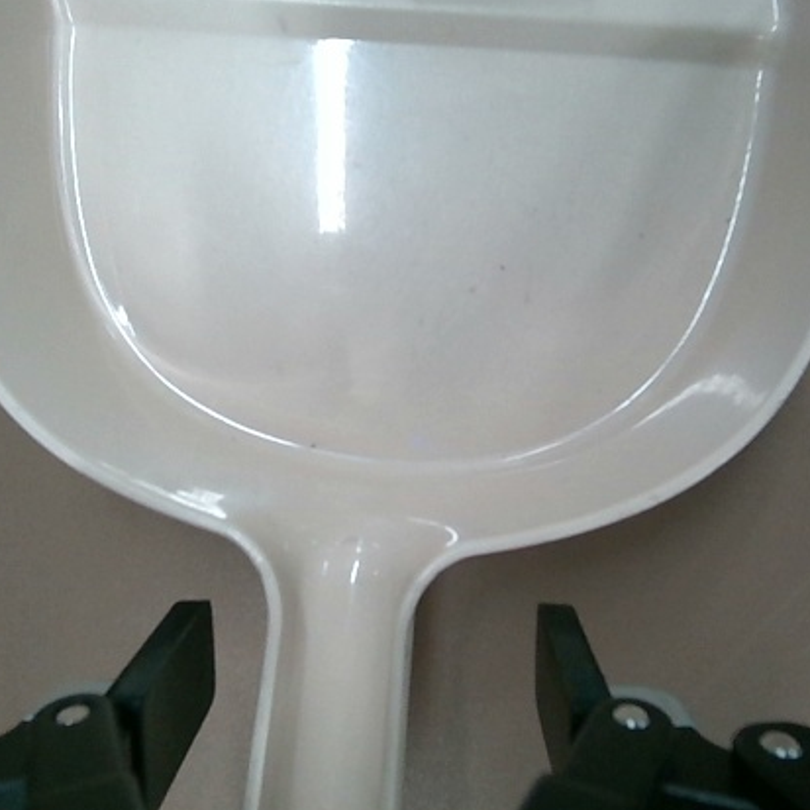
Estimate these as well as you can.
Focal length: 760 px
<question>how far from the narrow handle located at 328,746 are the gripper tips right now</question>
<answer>1.9cm</answer>
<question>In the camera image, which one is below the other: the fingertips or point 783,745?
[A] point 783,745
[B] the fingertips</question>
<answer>A</answer>
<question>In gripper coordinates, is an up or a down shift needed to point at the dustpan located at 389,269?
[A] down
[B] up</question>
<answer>B</answer>
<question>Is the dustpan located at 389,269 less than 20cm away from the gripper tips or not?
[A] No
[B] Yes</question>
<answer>B</answer>
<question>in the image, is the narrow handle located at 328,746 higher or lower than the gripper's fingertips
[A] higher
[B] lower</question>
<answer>B</answer>
